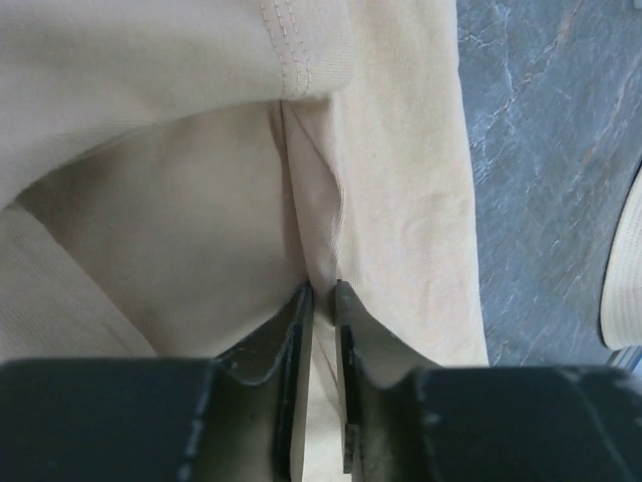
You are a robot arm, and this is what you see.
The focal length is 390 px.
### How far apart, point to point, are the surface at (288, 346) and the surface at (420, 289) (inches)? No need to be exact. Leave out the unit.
4

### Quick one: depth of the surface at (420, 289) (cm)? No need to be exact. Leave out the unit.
18

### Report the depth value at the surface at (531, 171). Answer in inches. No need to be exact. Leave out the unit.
9

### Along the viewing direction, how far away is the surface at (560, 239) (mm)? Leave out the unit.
288

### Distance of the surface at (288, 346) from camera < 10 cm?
yep

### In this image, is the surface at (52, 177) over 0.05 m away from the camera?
yep

